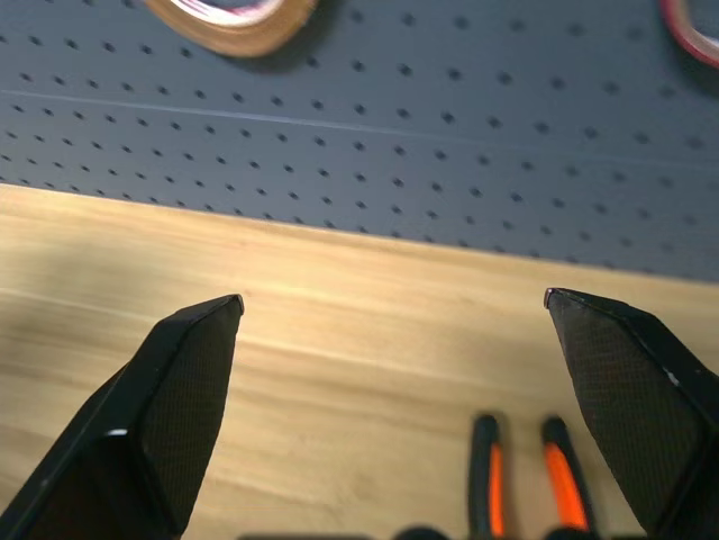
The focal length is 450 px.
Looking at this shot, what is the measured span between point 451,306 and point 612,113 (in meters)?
0.148

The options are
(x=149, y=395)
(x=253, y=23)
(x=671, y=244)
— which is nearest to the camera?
(x=149, y=395)

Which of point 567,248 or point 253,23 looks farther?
point 567,248

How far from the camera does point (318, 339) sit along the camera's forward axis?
291 millimetres

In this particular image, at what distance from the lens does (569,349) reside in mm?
97

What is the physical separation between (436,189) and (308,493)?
197mm

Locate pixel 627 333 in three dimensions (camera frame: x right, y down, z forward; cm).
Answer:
(4.7, 1.1, 7.5)

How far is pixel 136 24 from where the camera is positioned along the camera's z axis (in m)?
0.244

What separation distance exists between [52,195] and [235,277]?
200 millimetres

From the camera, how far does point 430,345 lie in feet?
0.939

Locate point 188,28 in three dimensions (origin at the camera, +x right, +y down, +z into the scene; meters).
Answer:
(-0.081, -0.119, 0.216)

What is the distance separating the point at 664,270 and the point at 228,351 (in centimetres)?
32.5

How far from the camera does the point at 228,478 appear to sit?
24.0 cm

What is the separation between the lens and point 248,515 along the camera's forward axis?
230 millimetres

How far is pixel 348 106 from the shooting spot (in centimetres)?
25.7

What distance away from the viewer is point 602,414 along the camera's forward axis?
0.267 feet

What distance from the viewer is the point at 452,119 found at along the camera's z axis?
24.9 centimetres

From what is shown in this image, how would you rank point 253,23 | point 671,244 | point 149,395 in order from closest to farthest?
point 149,395, point 253,23, point 671,244

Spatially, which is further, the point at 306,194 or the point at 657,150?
the point at 306,194

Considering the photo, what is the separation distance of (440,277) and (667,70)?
0.570 ft

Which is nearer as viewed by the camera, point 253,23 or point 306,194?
point 253,23

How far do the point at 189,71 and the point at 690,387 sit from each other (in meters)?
0.282

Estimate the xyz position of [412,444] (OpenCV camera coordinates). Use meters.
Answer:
(0.034, 0.098, 0.248)
